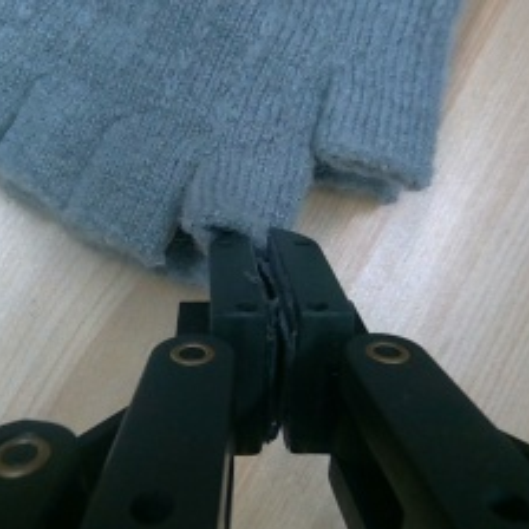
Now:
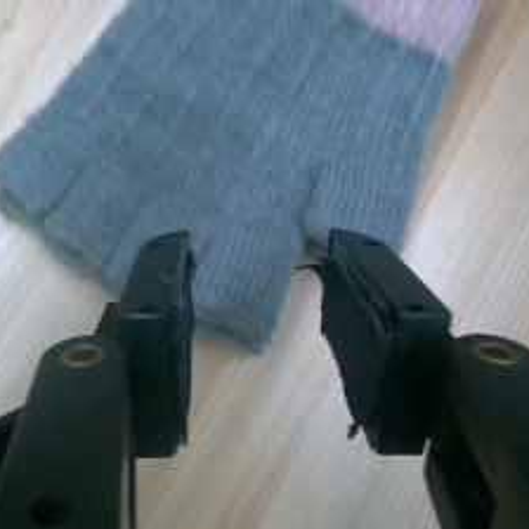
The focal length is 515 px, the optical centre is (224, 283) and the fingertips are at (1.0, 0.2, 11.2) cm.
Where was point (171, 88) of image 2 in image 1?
out of view
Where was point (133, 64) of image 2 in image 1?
out of view
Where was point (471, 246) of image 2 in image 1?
[490, 172]
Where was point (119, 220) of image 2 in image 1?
[78, 150]
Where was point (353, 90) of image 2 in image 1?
out of view
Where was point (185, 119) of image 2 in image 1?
[156, 13]
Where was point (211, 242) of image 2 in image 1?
[196, 168]
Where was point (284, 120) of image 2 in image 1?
[284, 12]
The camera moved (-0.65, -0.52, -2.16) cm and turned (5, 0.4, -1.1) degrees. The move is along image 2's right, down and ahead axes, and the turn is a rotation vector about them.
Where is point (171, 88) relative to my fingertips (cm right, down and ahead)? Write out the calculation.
In image 1: out of view, so can't triangulate
Estimated depth ~ 16.2 cm
Right of the camera = (x - centre x) * depth / focal length = (171 - 224) * 16.2 / 515 = -1.7 cm
Down from the camera = (y - centre y) * depth / focal length = (88 - 283) * 16.2 / 515 = -6.1 cm
Offset = (right, down, depth) - fingertips = (-1.7, -6.1, 16.2) - (1.0, 0.2, 11.2) = (-2.7, -6.3, 5.0) cm
If I closed now, would that point be between the fingertips? no
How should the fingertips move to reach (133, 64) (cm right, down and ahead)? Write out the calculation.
In image 1: out of view, so can't triangulate
Estimated depth ~ 16.3 cm
Right of the camera = (x - centre x) * depth / focal length = (133 - 224) * 16.3 / 515 = -2.9 cm
Down from the camera = (y - centre y) * depth / focal length = (64 - 283) * 16.3 / 515 = -6.9 cm
Offset = (right, down, depth) - fingertips = (-2.9, -6.9, 16.3) - (1.0, 0.2, 11.2) = (-3.9, -7.1, 5.1) cm
If I closed now, would that point be between the fingertips? no
